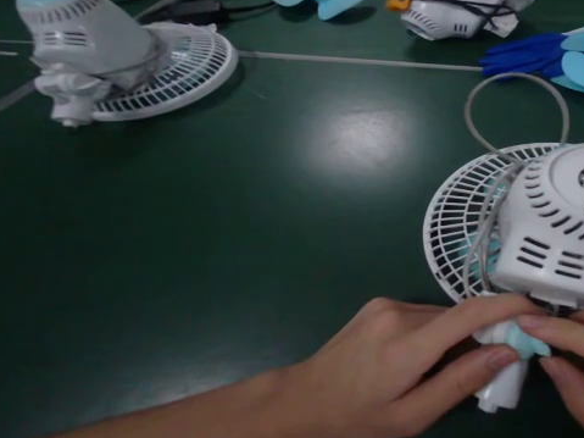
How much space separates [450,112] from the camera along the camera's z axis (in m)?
0.444

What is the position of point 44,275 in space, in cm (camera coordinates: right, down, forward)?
(-31.7, 9.3, 73.6)

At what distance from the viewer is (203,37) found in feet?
1.811

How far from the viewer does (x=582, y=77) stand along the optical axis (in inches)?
12.69

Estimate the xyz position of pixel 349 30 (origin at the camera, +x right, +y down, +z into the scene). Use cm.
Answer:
(7.3, -39.1, 56.4)

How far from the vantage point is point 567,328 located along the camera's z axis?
161 mm

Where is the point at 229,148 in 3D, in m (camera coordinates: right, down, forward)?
(-0.084, -0.133, 0.600)

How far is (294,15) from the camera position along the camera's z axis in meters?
0.621

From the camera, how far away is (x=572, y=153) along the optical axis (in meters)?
0.158

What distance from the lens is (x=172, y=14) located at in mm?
705

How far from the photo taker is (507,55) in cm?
40.2

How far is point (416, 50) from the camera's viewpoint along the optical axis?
488 millimetres
